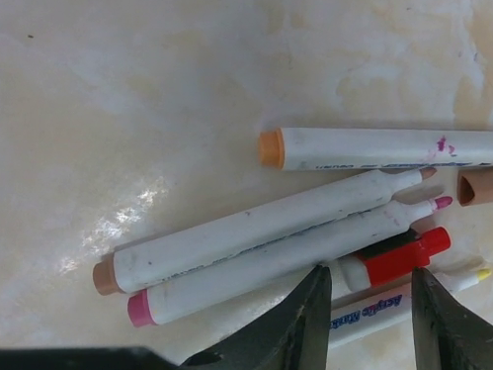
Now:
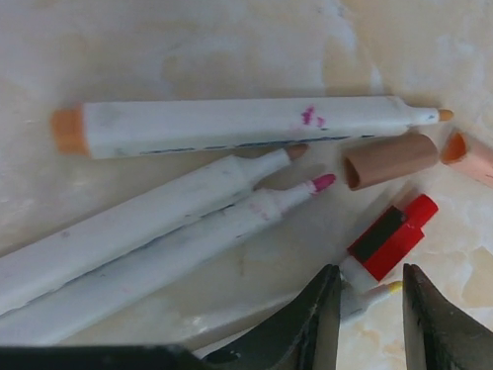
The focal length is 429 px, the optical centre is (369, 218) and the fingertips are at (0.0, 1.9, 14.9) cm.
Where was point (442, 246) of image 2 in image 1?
out of view
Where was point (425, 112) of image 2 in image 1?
out of view
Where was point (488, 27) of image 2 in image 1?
out of view
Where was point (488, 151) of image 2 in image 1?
out of view
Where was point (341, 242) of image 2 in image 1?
[447, 254]
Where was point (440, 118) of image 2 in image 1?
out of view
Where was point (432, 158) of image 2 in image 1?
out of view
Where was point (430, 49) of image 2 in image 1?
out of view
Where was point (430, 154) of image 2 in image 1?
out of view
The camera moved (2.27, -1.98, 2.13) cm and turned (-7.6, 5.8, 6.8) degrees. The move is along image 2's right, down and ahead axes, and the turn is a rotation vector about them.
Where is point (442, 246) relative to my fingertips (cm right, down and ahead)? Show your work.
Match in image 1: out of view, so can't triangulate
Depth by eye: about 17.4 cm
Right of the camera = (x - centre x) * depth / focal length = (442 - 369) * 17.4 / 429 = 3.0 cm
Down from the camera = (y - centre y) * depth / focal length = (246 - 218) * 17.4 / 429 = 1.1 cm
From the fingertips = (right, down, depth) - fingertips = (3.0, 1.1, 17.4) - (0.0, 1.9, 14.9) = (3.0, -0.8, 2.5) cm
Would the fingertips close on that exact spot? no
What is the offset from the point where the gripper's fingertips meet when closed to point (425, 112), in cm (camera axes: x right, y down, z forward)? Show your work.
Match in image 1: out of view, so can't triangulate
Depth by eye: about 13.8 cm
Right of the camera = (x - centre x) * depth / focal length = (425 - 369) * 13.8 / 429 = 1.8 cm
Down from the camera = (y - centre y) * depth / focal length = (112 - 218) * 13.8 / 429 = -3.4 cm
From the fingertips = (right, down, depth) - fingertips = (1.8, -3.4, 13.8) - (0.0, 1.9, 14.9) = (1.8, -5.3, -1.1) cm
Would the fingertips close on that exact spot? no
